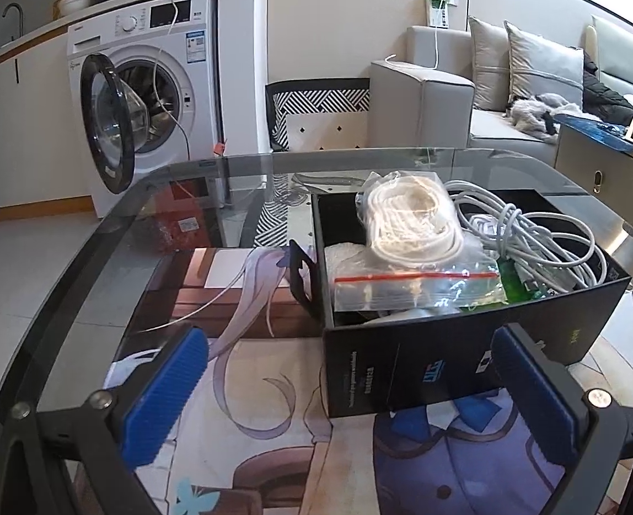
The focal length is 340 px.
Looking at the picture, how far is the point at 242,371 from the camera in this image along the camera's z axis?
0.194 metres

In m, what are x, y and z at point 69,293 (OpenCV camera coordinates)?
(-0.227, 0.039, 0.250)

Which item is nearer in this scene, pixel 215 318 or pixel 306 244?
pixel 215 318

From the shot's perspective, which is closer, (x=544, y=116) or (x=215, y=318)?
(x=215, y=318)

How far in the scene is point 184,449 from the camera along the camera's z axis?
150 millimetres

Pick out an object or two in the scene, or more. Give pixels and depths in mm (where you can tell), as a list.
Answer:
- low cabinet (622, 175): 544 mm
- green packet (512, 280): 168 mm
- glass table (221, 181)
- printed mat (298, 468): 144 mm
- washing machine (155, 91): 988 mm
- black box (408, 364): 141 mm

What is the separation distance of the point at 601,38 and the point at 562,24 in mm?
281

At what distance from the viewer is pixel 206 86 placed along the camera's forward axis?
100.2cm

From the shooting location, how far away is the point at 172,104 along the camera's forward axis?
3.368 feet

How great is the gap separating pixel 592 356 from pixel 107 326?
0.354m

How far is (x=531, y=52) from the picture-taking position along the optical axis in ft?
3.393

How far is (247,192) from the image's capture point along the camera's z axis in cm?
40.1

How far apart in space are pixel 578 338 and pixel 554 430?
132 millimetres

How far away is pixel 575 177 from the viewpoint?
28.36 inches

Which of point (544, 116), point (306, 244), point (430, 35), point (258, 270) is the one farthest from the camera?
point (430, 35)

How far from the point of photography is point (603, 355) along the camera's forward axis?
0.169 m

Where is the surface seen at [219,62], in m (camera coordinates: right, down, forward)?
(-0.348, -0.648, 0.982)

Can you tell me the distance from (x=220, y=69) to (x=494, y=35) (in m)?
1.197
